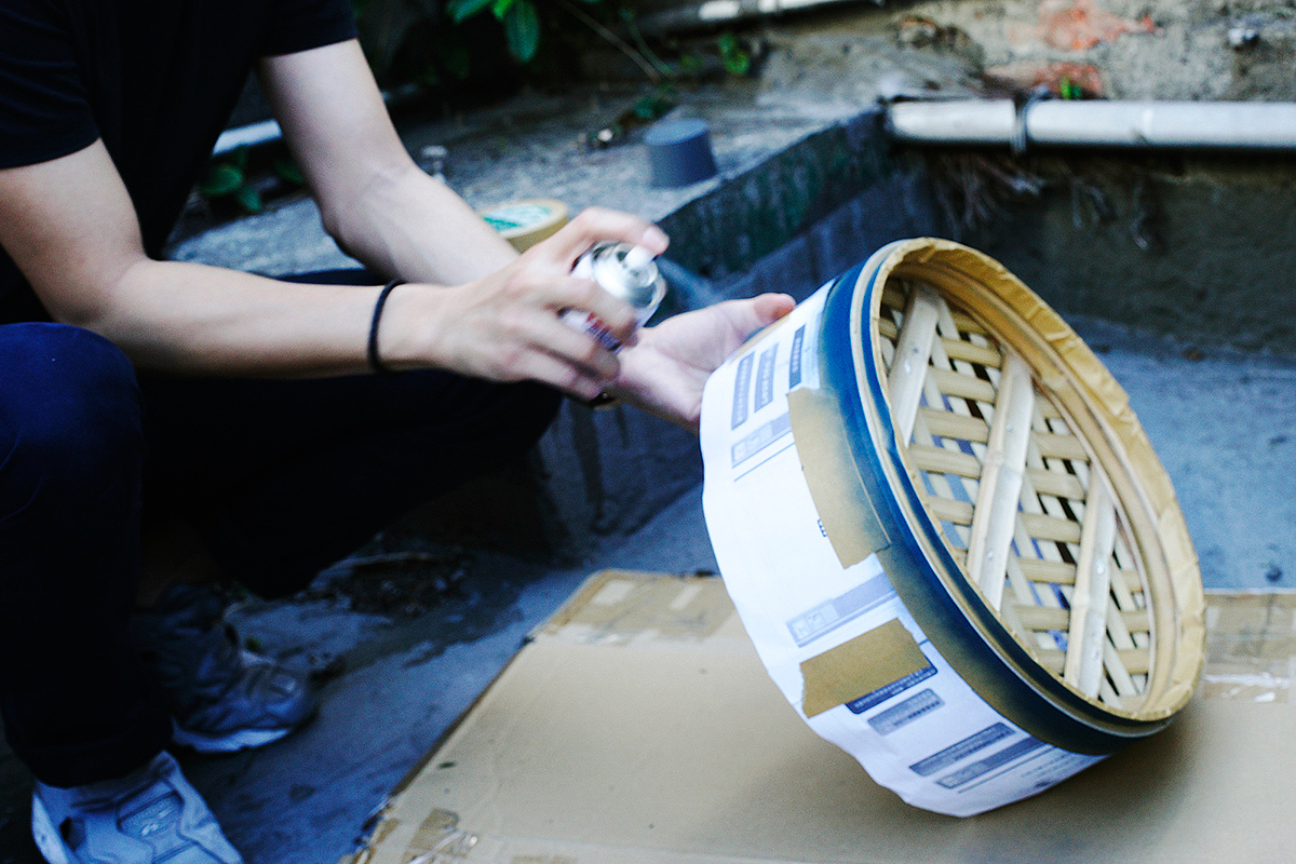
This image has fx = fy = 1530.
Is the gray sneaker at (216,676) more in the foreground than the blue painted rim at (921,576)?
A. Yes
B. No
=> B
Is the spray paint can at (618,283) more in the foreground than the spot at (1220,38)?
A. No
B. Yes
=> B
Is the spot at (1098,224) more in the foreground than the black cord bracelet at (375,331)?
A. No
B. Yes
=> A
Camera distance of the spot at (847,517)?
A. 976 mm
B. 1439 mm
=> A
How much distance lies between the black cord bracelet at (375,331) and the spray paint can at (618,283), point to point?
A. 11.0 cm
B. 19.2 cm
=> B
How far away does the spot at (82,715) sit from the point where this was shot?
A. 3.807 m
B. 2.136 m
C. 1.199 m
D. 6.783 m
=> C
